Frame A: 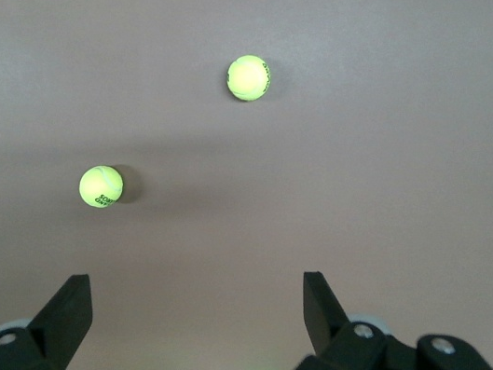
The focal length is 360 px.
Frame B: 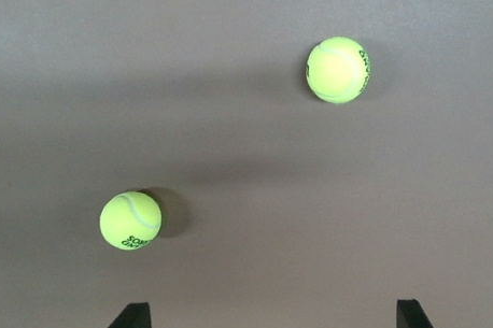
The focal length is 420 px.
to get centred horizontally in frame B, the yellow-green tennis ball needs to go left.
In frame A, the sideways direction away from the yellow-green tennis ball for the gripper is right.
